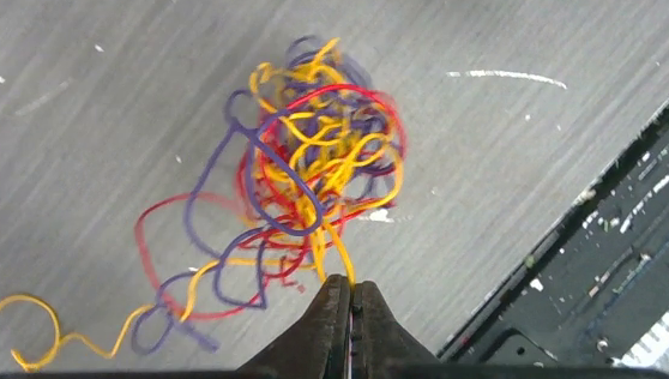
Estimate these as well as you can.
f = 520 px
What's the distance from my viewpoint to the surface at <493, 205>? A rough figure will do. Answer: Looks like 13 inches.
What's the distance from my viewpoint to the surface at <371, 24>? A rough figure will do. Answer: Looks like 12 inches.
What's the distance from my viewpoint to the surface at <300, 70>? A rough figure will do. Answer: Looks like 12 inches.
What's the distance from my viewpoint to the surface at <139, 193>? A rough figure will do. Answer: Looks like 12 inches.
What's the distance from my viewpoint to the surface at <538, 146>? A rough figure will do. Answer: Looks like 13 inches.
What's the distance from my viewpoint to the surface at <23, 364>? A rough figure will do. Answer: Looks like 13 inches.
